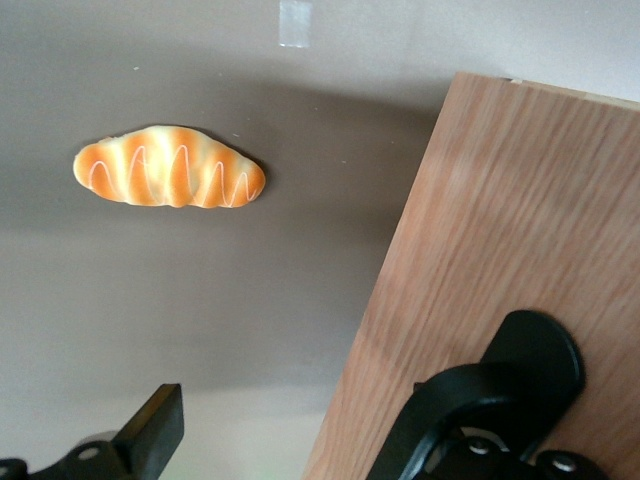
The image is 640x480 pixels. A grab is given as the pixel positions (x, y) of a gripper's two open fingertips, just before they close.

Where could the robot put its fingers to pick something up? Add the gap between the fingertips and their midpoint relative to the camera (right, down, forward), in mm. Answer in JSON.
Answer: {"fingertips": [[176, 209], [179, 110]], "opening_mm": 80, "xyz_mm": [-114, -65, 303]}

